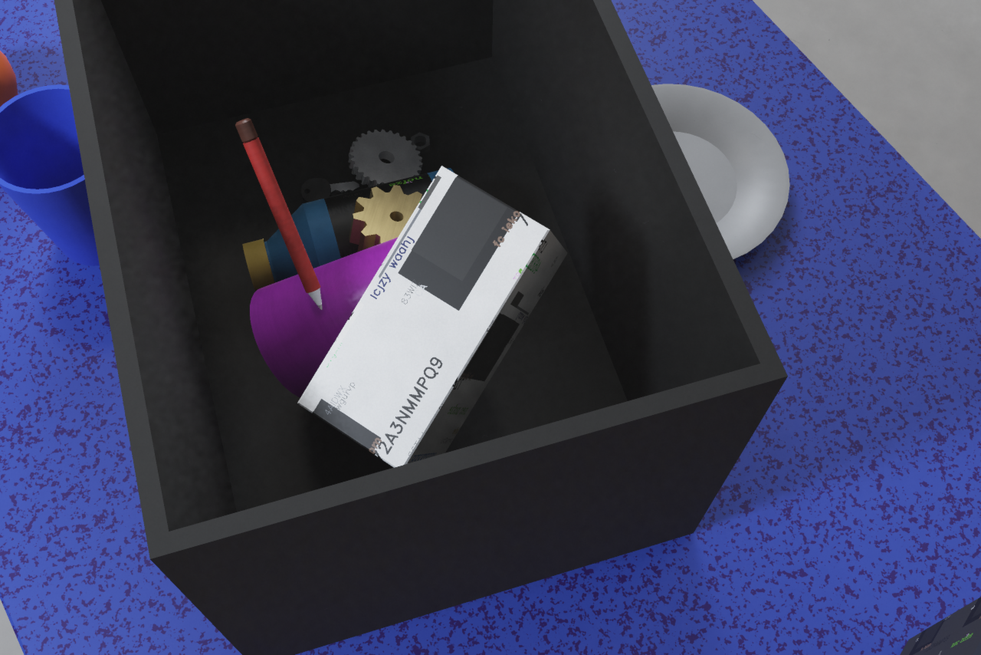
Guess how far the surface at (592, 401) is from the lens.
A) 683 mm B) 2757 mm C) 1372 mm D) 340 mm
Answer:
A)
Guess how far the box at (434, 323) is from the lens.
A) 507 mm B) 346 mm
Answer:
A)
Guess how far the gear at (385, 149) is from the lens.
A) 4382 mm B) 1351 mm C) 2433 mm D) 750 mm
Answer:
D)
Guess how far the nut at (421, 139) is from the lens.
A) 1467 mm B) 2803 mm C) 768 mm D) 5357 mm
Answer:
C)
